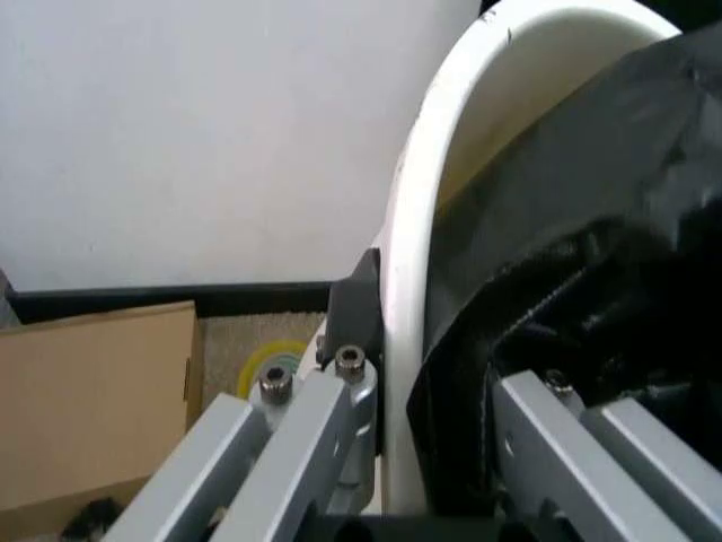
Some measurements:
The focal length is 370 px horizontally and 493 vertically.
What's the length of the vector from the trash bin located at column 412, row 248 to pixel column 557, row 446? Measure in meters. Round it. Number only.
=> 0.05
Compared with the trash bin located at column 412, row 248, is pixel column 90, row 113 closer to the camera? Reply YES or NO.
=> NO
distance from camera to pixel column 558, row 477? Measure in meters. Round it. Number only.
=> 0.06
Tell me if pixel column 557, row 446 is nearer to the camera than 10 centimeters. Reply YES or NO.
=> YES
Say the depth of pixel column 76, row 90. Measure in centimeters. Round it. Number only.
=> 39
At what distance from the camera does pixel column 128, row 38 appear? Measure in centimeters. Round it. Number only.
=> 37
